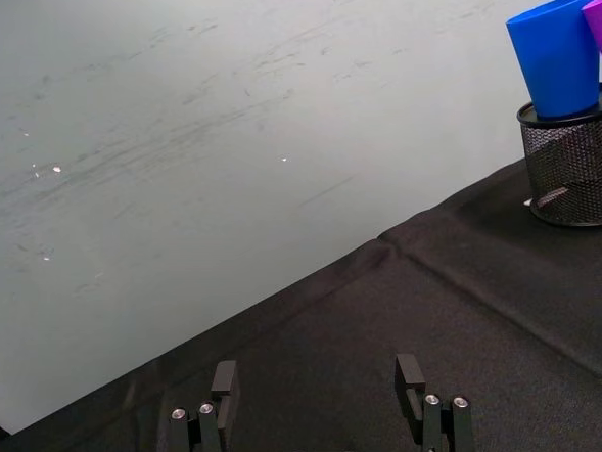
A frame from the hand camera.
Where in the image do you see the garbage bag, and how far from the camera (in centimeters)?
I don't see any garbage bag in this image.
